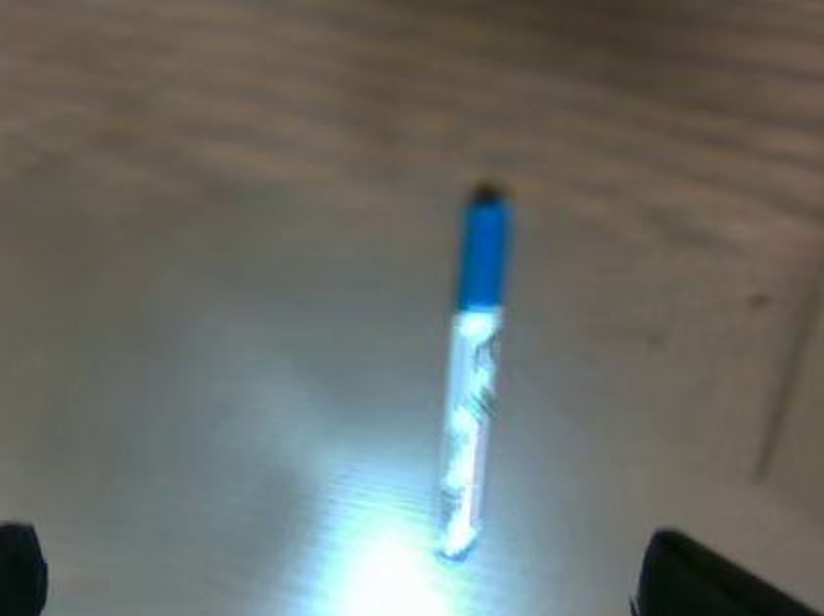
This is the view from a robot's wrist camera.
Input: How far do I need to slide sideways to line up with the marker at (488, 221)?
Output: right: 5.7 cm
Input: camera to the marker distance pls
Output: ~23.0 cm
